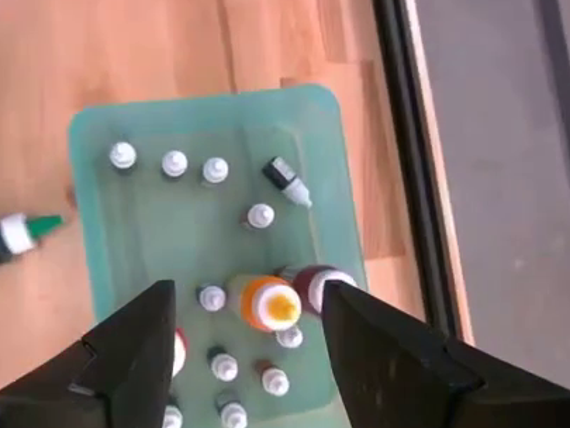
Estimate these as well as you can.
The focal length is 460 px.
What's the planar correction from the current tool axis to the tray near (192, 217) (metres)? left 0.031, then down 0.065
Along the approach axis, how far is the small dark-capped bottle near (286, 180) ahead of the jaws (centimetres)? 25.6
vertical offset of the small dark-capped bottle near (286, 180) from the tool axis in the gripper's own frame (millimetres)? down 36
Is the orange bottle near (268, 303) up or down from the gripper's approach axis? down
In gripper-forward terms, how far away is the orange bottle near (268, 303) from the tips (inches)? 5.6
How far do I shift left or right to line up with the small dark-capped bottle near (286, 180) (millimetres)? right 43
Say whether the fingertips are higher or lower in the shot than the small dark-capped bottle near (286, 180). Lower
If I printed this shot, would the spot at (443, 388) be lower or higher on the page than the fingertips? Lower
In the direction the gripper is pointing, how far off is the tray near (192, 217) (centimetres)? 25.0
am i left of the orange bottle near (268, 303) Yes
